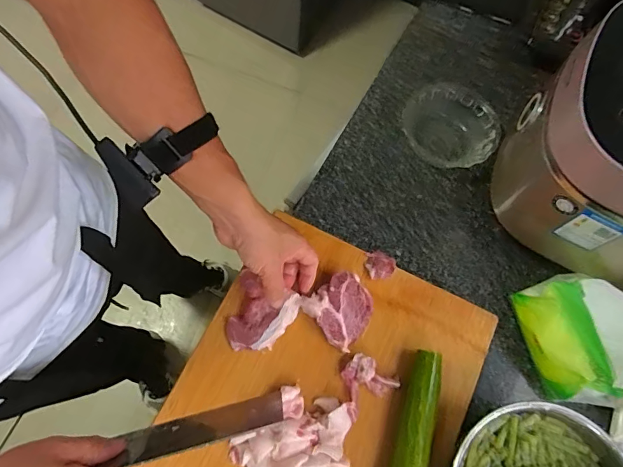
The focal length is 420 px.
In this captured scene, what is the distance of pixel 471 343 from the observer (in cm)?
52.5

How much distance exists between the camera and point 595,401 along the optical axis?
0.49 m

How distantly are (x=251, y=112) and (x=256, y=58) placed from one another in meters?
0.20

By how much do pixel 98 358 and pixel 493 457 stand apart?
3.334ft

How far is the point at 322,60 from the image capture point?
164.9cm

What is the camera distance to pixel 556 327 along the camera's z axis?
50.1 cm

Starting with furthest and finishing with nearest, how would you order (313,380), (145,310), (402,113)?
(145,310), (402,113), (313,380)

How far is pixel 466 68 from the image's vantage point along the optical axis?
69.3cm

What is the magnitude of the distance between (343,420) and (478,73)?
565mm

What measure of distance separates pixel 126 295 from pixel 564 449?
1.17 metres

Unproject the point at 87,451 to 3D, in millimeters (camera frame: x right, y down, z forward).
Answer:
(-185, 180, 343)

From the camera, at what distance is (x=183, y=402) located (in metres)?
0.47

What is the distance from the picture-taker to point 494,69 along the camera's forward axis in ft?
2.26

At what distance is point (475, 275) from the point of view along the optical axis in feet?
1.87

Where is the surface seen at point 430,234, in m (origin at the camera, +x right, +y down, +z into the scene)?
(0.162, 0.001, 0.585)

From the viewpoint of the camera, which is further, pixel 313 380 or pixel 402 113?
pixel 402 113

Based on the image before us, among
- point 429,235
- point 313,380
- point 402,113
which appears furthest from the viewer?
point 402,113

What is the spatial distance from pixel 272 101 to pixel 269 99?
0.01m

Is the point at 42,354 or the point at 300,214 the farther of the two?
the point at 300,214

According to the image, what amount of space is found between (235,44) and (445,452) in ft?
4.96

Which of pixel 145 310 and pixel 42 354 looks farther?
pixel 145 310

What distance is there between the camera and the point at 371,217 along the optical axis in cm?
59.1

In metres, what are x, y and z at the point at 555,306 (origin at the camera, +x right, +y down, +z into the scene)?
(0.284, 0.086, 0.503)
